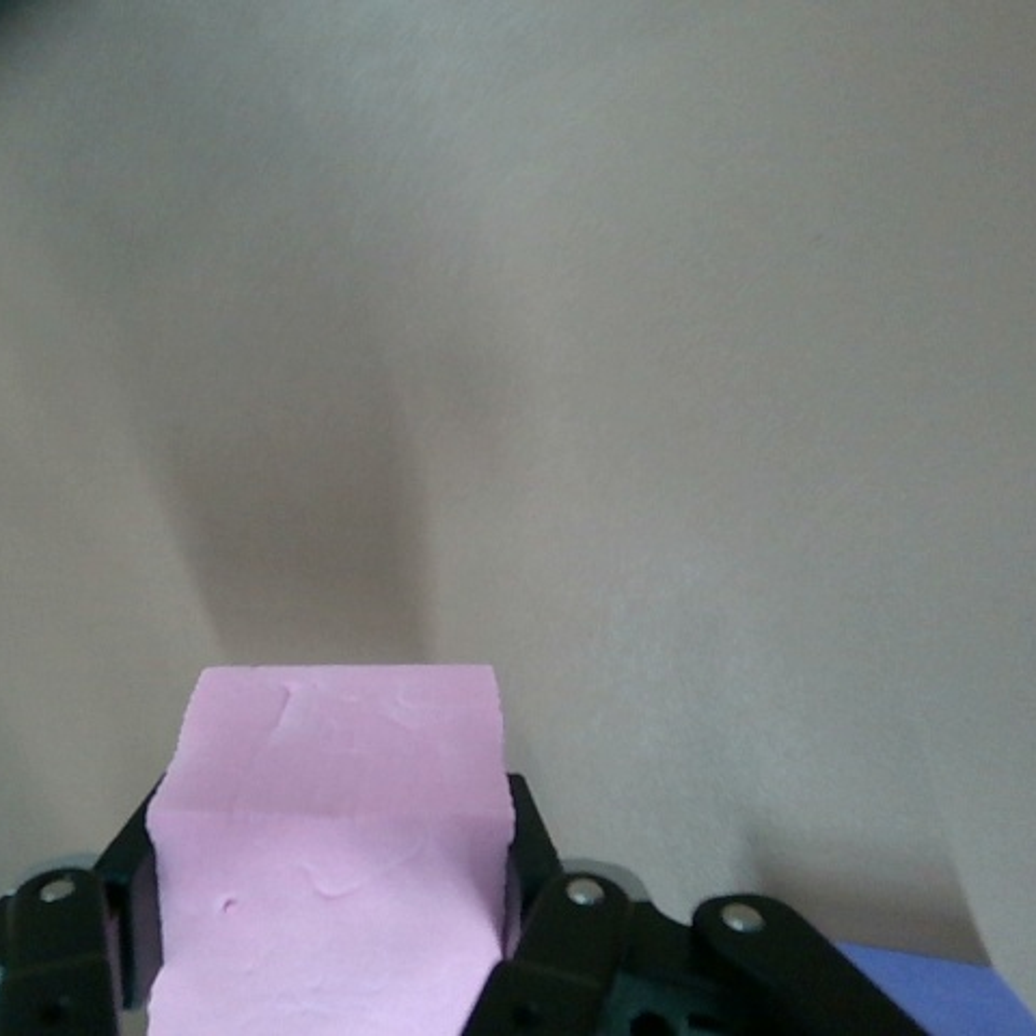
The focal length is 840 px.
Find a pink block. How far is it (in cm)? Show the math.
Position in the image: (333, 808)
Opposite edges: (158, 851), (506, 851)
Size in the image = 506 - 158 = 348 px
Actual size: about 5.5 cm
Distance from the camera = focal length * actual size / size in the image = 840 * 5.5 / 348 = 13.3 cm
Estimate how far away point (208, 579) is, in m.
0.267
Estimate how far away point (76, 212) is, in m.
0.250
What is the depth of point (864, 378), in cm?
23.4
